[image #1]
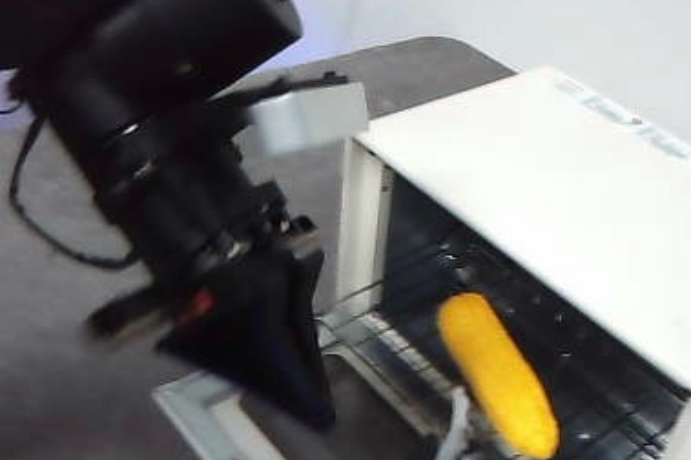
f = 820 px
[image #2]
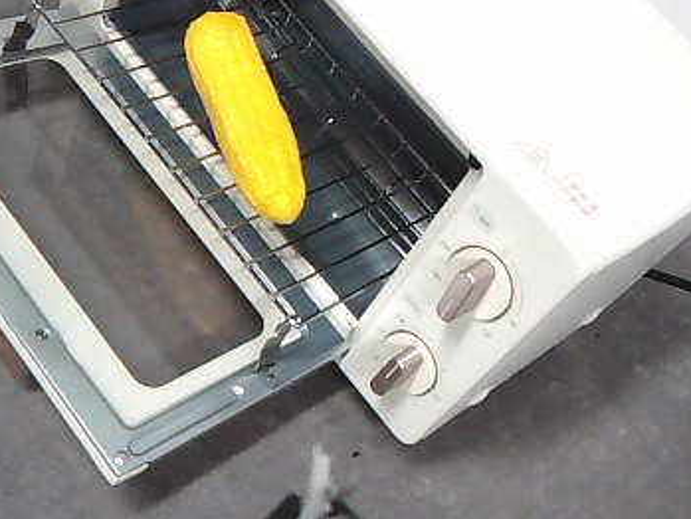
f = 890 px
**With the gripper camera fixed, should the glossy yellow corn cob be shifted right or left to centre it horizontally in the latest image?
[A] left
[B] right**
[B] right

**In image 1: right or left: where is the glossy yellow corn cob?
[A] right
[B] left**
[A] right

